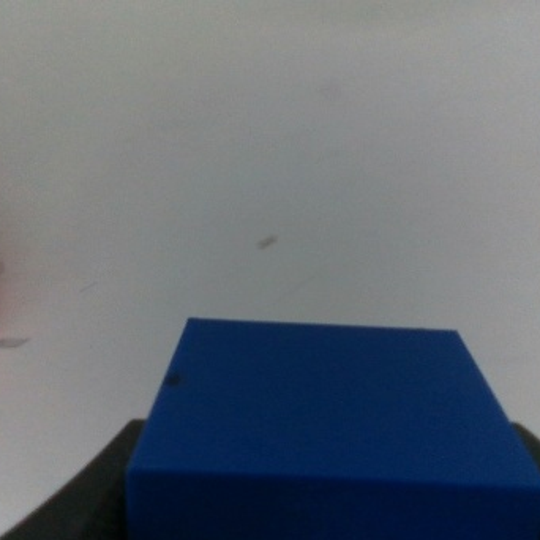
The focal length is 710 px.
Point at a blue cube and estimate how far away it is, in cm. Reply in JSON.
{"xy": [330, 457], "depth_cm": 10.4}
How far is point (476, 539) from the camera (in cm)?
10.0
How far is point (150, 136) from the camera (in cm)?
26.8
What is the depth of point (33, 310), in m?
0.284
